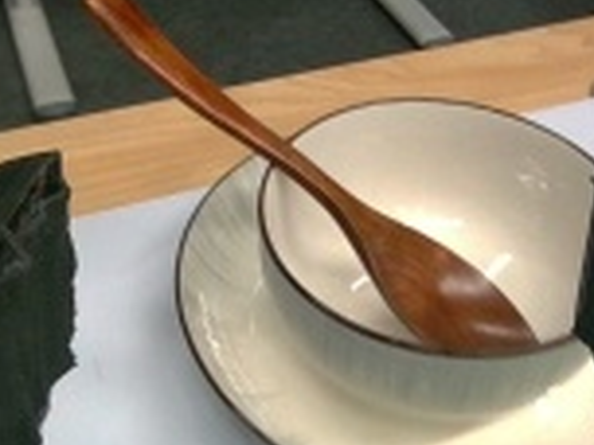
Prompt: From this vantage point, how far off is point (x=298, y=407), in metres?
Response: About 0.278 metres

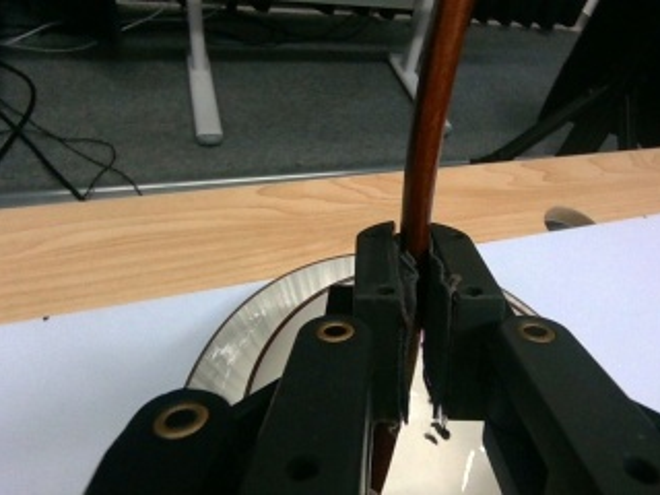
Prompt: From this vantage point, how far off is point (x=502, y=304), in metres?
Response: About 0.077 metres

